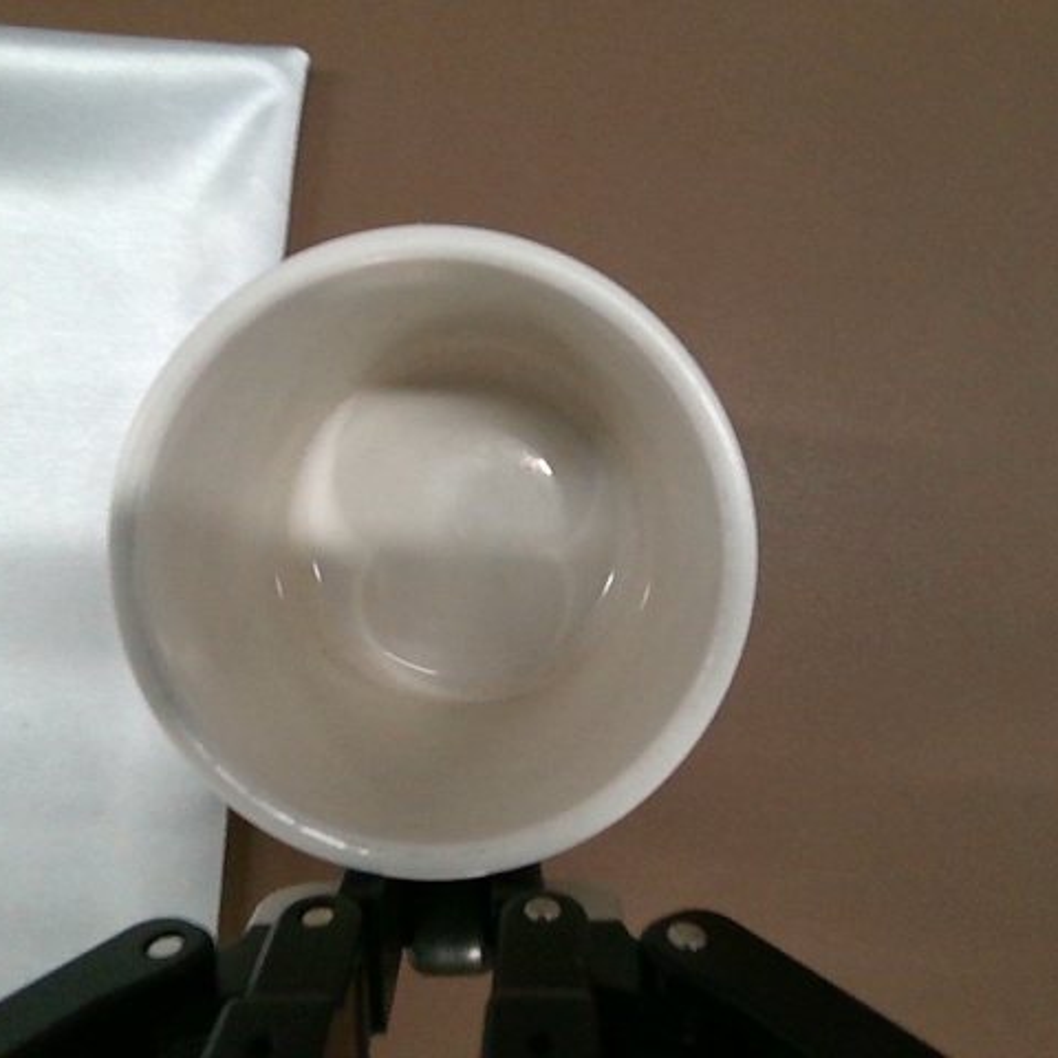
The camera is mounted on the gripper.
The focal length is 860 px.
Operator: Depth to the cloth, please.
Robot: 244 millimetres
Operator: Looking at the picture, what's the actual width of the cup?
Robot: 95 millimetres
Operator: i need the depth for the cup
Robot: 207 millimetres
